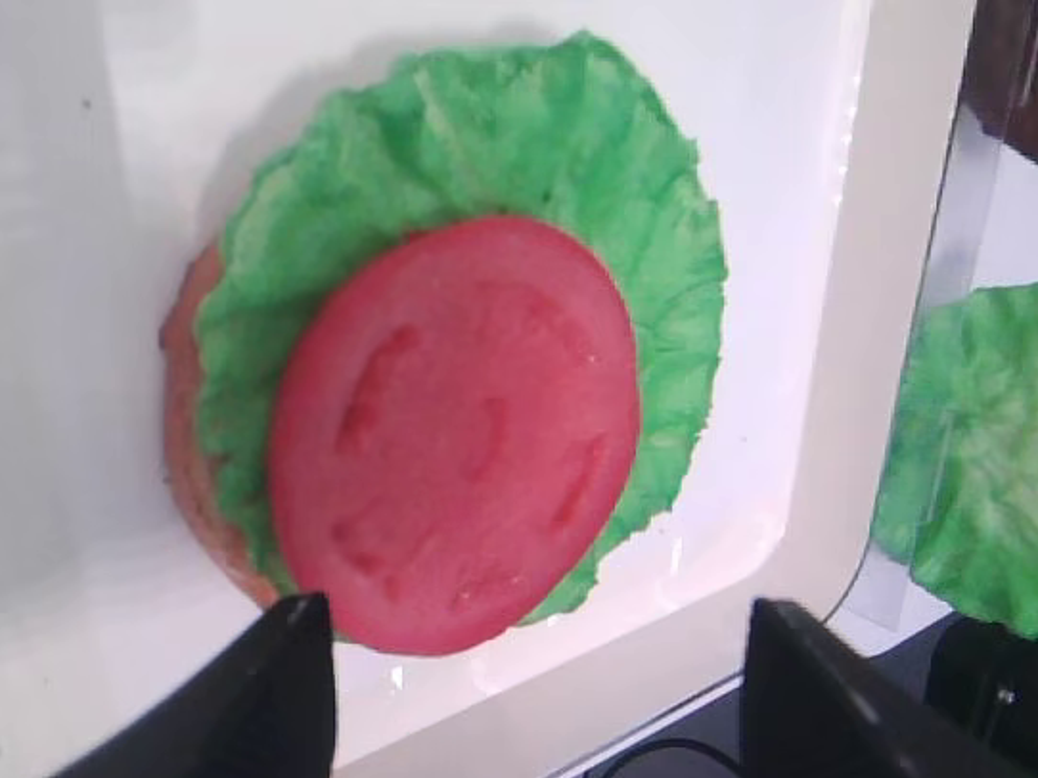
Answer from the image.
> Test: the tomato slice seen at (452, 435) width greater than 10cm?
No
